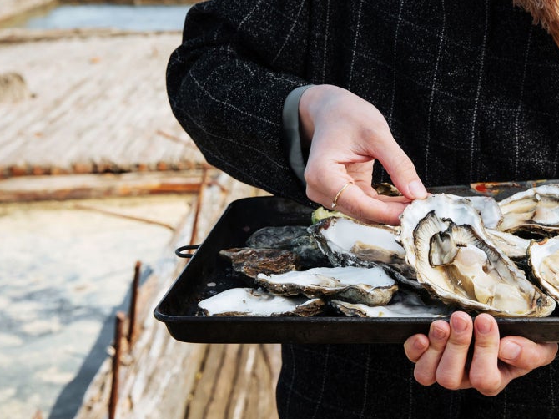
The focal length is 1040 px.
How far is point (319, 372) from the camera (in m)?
0.794
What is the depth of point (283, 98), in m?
0.730
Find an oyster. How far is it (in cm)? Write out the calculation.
Position in the image: (465, 260)
Opposite edges: (404, 210), (546, 315)
Size in the image = √((546 − 404)² + (315 − 210)²) = 177 px
Actual size ≈ 11.7 cm
Distance from the camera = focal length × actual size / size in the image = 1040 × 11.7 / 177 = 68.7 cm
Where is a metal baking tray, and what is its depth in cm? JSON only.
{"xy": [539, 330], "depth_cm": 61.2}
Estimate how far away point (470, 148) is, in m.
0.800
